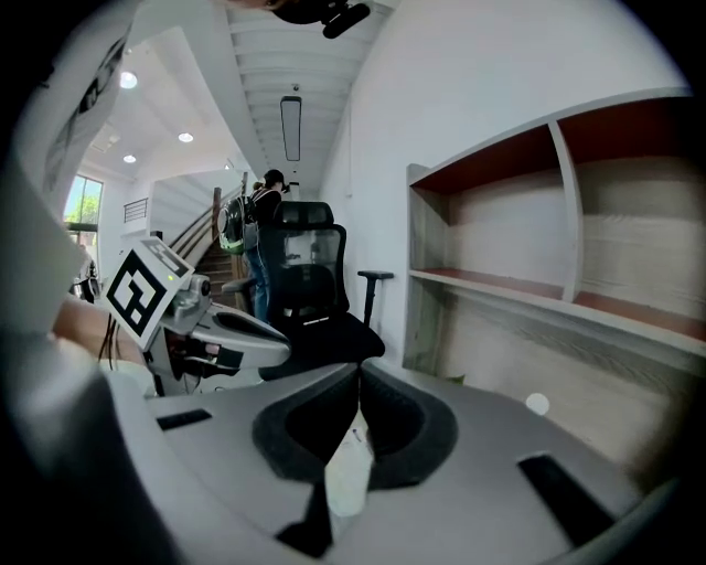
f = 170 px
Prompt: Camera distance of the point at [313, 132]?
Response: 183.0 cm

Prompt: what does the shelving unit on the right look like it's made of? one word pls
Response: Wood

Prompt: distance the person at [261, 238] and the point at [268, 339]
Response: 86.6 cm

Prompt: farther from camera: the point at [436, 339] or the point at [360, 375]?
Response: the point at [436, 339]

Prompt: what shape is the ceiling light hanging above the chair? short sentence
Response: It's a long, narrow rectangle.

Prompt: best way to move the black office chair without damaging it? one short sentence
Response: Push it slowly by the sturdy backrest frame and keep off the mesh.

